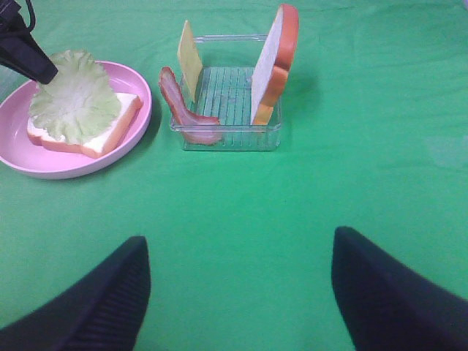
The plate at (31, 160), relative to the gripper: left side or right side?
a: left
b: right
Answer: a: left
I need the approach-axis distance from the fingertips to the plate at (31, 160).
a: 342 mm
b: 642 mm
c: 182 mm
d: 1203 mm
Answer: a: 342 mm
